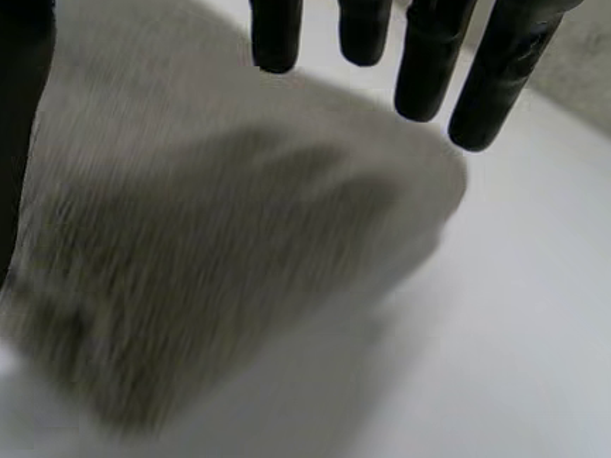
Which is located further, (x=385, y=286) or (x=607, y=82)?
(x=607, y=82)

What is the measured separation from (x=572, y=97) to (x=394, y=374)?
488 millimetres

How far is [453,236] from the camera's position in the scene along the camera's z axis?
0.412 metres

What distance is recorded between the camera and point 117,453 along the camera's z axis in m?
0.231

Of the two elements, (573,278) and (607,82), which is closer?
(573,278)

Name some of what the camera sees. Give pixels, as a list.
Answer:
- towel (218, 241)

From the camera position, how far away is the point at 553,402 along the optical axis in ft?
1.117

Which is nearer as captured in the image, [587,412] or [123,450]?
[123,450]

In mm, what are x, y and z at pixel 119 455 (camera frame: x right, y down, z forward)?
(-81, 99, 231)

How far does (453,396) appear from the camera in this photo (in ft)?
1.037

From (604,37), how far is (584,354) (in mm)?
405

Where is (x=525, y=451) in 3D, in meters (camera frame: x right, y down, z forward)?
(0.121, 0.123, 0.308)

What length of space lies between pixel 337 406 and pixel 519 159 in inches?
13.26

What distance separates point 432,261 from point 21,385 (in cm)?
26.5

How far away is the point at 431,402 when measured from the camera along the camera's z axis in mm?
308

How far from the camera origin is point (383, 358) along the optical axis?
1.038 ft

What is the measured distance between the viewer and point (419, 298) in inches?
14.12

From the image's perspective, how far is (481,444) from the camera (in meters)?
0.301
